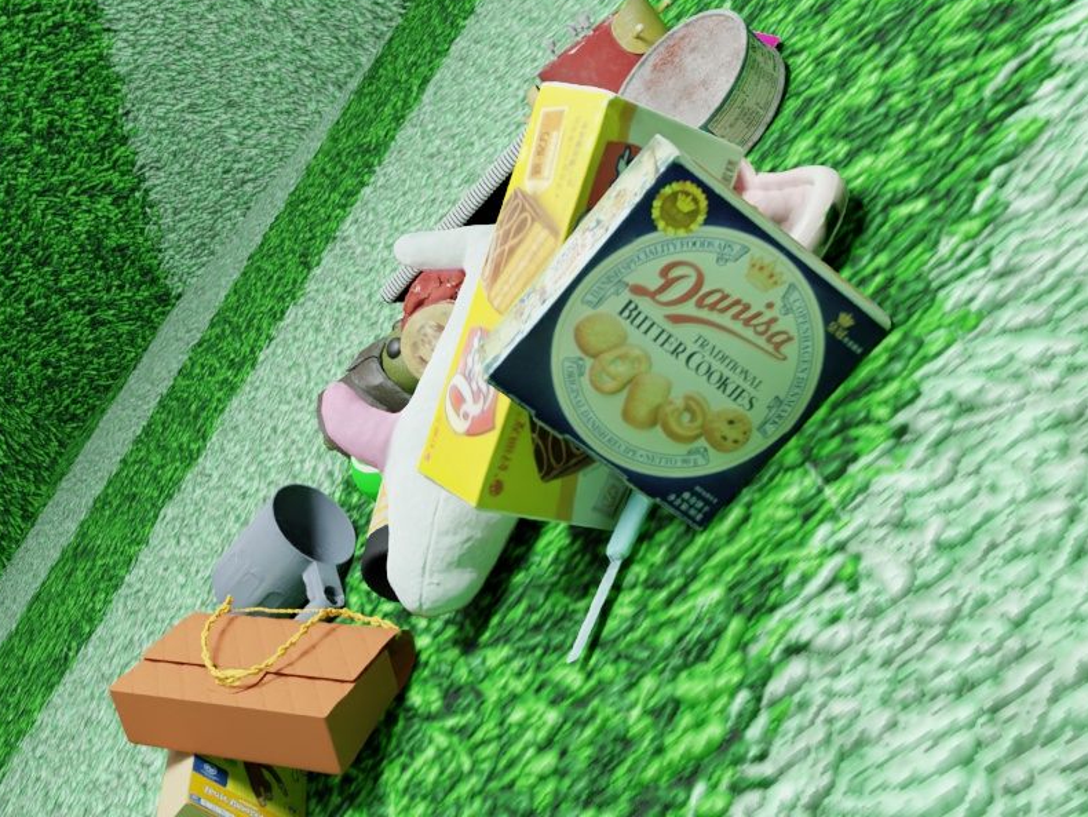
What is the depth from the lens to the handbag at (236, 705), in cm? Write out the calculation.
Edges: (122, 674), (383, 715)
True size across the view ≈ 17.5 cm
Size in pixels = √((383 - 122)² + (715 - 674)²) = 264 px
Focal length ≈ 1260 px
Distance from the camera = focal length · true size / size in pixels = 1260 · 17.5 / 264 = 83.5 cm
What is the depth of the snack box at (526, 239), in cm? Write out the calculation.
Edges: (647, 108), (503, 512)
True size across the view ≈ 23.8 cm
Size in pixels = √((647 - 503)² + (512 - 108)²) = 429 px
Distance from the camera = focal length · true size / size in pixels = 1260 · 23.8 / 429 = 69.9 cm
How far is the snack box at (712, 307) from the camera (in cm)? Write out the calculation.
Edges: (566, 239), (798, 429)
True size across the view ≈ 14.8 cm
Size in pixels = √((798 - 566)² + (429 - 239)²) = 300 px
Distance from the camera = focal length · true size / size in pixels = 1260 · 14.8 / 300 = 62.2 cm
